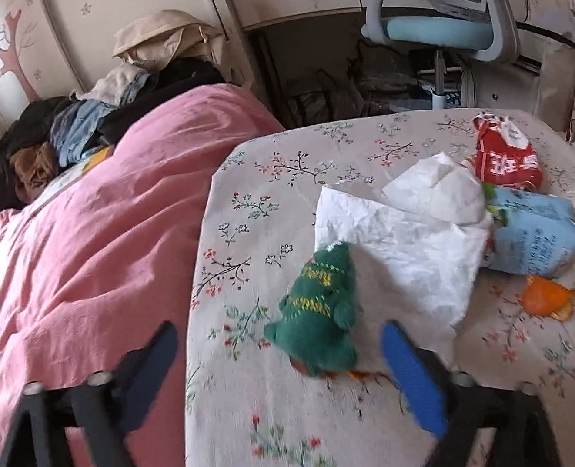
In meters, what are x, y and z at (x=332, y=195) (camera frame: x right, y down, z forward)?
(0.024, -0.020, 0.140)

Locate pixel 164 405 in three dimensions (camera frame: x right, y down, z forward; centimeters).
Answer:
(-7.9, 10.9, 13.2)

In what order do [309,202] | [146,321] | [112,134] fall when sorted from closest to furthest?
[146,321], [309,202], [112,134]

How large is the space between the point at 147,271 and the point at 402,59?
1465 millimetres

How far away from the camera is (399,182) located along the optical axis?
16.0cm

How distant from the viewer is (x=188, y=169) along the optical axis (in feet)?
0.939

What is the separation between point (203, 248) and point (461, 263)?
184mm

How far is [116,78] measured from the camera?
0.521 meters

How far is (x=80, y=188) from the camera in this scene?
0.959ft

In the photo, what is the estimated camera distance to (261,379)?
5.18 inches

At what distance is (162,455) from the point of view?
0.108 metres

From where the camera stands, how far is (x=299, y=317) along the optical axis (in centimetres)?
12.1

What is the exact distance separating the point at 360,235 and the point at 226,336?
0.328 ft

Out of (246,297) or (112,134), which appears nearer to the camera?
(246,297)

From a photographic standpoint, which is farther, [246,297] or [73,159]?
[73,159]

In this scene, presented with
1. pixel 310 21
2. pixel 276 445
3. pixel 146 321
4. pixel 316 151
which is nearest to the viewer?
pixel 276 445

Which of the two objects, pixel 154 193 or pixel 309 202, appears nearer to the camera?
pixel 309 202

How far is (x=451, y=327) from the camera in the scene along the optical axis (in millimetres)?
126

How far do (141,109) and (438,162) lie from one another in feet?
1.915

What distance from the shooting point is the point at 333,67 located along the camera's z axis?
119.4 centimetres

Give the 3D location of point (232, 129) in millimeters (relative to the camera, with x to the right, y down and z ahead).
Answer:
(-80, -157, 375)

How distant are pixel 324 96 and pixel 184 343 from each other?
45.85 inches

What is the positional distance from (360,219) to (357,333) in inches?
2.24
